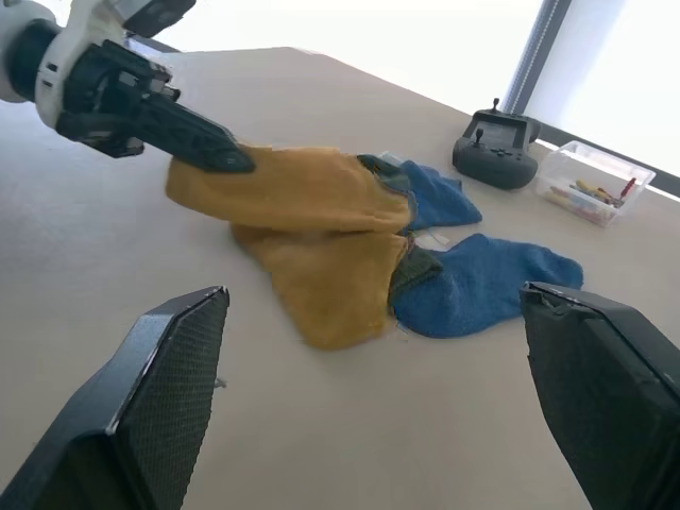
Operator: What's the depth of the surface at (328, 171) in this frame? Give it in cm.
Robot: 29.9 centimetres.
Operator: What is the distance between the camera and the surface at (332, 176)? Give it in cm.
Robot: 30.0 centimetres.
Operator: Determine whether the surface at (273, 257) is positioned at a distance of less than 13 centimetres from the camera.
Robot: Nope.
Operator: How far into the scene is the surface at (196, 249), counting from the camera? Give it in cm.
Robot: 31.1 centimetres.
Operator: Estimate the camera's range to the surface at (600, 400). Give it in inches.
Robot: 2.7 inches.
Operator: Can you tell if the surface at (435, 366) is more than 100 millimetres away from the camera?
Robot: Yep.
